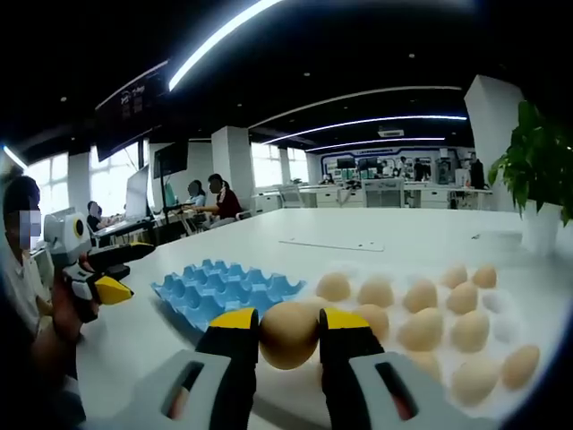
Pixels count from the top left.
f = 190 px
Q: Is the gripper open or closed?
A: The gripper is closed around an object.
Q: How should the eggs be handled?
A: Grip them gently and set them down slowly so the shells don't crack.
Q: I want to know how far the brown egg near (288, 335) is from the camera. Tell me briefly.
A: Somewhere near 9.0 cm.
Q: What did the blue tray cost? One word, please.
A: Unknown
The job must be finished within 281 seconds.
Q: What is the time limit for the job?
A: 281 seconds
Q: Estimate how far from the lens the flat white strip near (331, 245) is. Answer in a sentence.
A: That's 47.7 cm.
